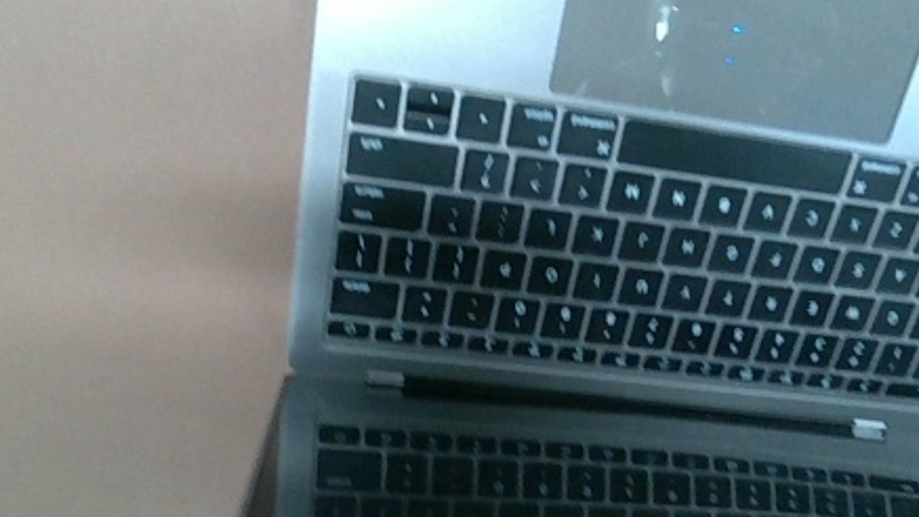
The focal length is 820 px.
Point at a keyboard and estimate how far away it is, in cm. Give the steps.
Location: (533, 232)
Endpoints: (665, 374), (694, 130)
Size in the image = sqrt((694 - 665)^2 + (374 - 130)^2) = 246 px
Real size: about 10.0 cm
Distance = focal length * real size / size in the image = 820 * 10.0 / 246 = 33.3 cm
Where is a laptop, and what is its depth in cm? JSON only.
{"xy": [697, 135], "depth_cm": 30.3}
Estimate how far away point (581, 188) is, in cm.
30.7
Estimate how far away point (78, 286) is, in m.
0.31
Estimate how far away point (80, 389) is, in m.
0.33
